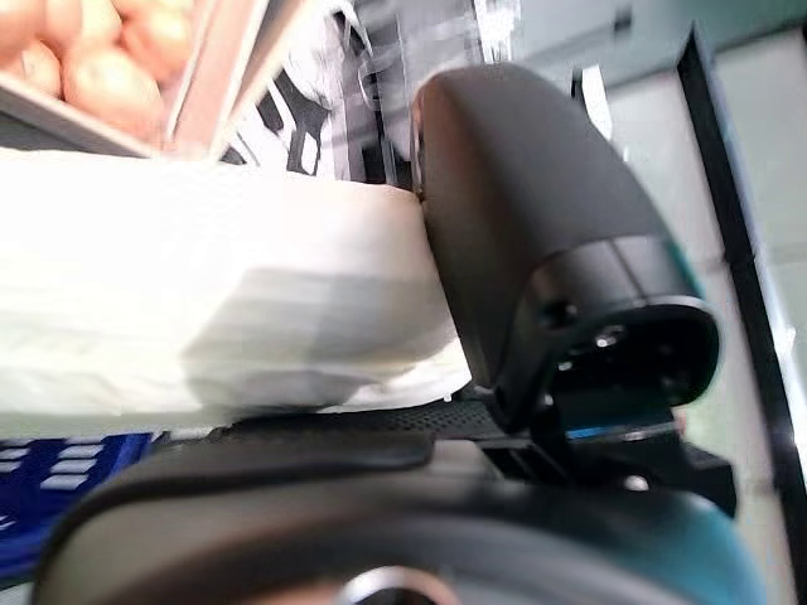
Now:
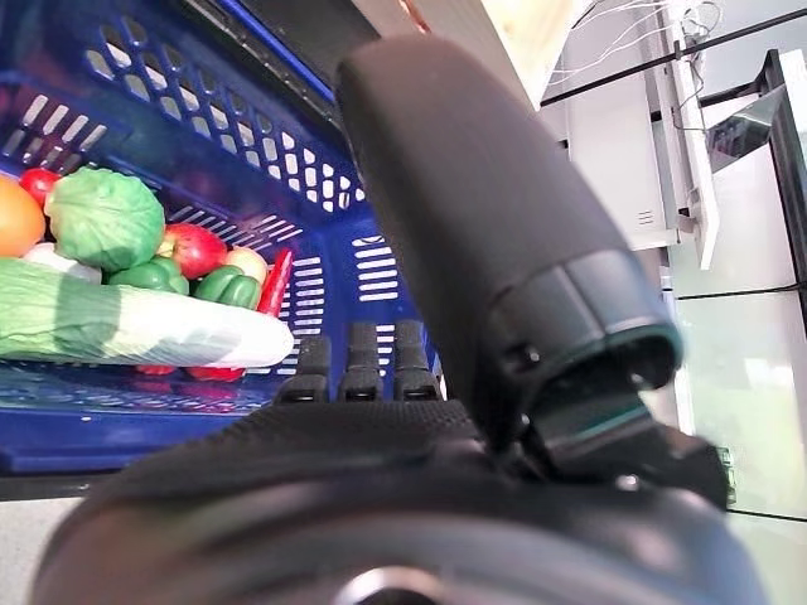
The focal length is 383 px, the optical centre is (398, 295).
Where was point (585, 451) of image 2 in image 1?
on the gripper
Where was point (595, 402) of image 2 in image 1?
on the gripper
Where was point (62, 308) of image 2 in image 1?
out of view
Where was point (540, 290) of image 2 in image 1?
moved
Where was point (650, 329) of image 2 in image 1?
on the gripper
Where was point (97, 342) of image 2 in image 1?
out of view
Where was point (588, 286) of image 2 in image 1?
moved
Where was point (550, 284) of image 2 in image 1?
moved
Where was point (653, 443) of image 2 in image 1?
on the gripper
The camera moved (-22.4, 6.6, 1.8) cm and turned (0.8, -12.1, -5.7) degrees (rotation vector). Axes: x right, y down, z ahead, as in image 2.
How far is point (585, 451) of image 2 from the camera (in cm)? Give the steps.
Same point in image 1: it moves with the camera, so can't triangulate
Depth by eye ≈ 5.6 cm
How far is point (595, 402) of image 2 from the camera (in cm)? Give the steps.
Same point in image 1: it moves with the camera, so can't triangulate
Depth by eye ≈ 5.8 cm
